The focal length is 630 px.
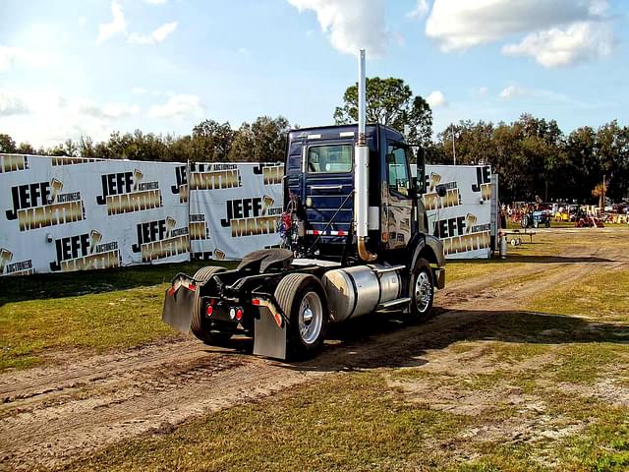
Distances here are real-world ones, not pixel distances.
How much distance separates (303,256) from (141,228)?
10.7 metres

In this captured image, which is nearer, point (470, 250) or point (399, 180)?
point (399, 180)

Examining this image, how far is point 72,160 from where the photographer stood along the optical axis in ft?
57.6

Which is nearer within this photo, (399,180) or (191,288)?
(191,288)

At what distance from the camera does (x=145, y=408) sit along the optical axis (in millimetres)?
6020

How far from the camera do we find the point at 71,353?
8.30 metres

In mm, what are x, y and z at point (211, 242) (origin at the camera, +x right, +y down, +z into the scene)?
(-3434, 214, 21219)

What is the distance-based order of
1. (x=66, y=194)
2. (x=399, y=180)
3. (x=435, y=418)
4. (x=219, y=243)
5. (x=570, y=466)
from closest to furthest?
(x=570, y=466)
(x=435, y=418)
(x=399, y=180)
(x=66, y=194)
(x=219, y=243)

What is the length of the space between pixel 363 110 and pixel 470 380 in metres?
4.01

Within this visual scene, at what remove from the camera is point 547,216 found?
48594 millimetres

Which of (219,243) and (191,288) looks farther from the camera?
(219,243)

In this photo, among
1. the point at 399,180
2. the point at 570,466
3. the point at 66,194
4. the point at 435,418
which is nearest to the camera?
the point at 570,466

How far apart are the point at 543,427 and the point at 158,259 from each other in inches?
624

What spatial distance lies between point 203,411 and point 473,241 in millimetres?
18680

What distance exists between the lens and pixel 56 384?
22.4 feet

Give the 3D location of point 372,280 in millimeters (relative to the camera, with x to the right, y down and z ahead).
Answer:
(861, 658, 9344)

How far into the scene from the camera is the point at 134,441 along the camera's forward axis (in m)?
5.16

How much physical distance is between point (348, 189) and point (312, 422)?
469 cm

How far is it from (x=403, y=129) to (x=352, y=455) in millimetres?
7500

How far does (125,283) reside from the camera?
15.1 m

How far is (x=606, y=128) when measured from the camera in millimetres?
73875

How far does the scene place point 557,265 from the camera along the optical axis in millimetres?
20234

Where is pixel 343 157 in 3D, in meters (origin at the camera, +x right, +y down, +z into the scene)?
(0.45, -1.21, 9.80)
